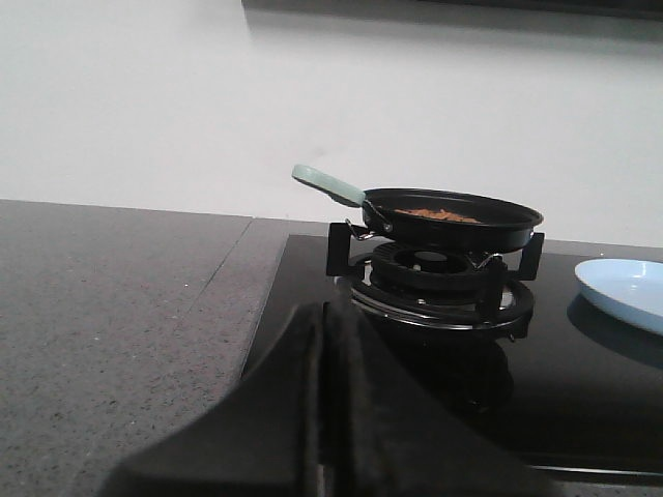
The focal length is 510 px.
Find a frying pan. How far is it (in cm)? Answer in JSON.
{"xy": [502, 230], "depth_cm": 39.2}
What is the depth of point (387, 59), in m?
0.69
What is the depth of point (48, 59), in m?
0.69
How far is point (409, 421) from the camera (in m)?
0.07
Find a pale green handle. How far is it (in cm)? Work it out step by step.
Location: (346, 194)
Opposite edges: (292, 170), (362, 201)
Apparent span = sqrt((362 - 292)^2 + (201 - 170)^2) = 77 px
Actual span ≈ 6.0 cm
Depth = focal length * actual span / apparent span = 510 * 6.0 / 77 = 39.7 cm
